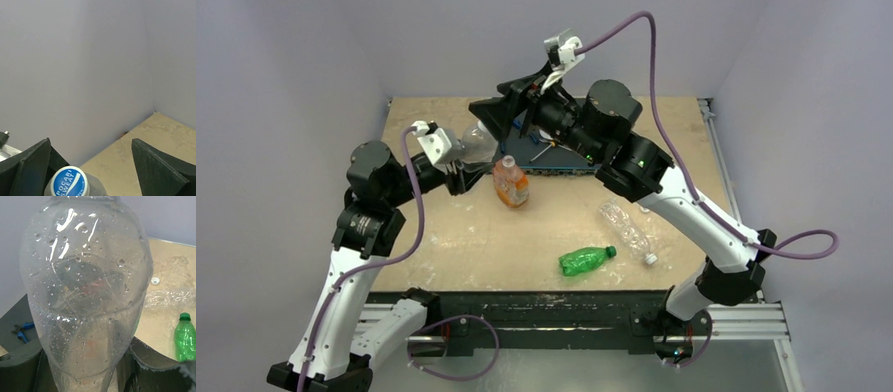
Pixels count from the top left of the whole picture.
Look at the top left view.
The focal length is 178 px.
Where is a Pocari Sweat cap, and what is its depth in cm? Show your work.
Pixel: (69, 182)
Edges: (51, 180), (87, 180)
Size in pixels = 87 - 51 = 36 px
True size ~ 2.8 cm
Depth = focal length * true size / size in pixels = 178 * 2.8 / 36 = 13.8 cm
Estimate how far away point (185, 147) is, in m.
0.719
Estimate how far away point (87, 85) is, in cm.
70.7
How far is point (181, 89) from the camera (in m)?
0.748
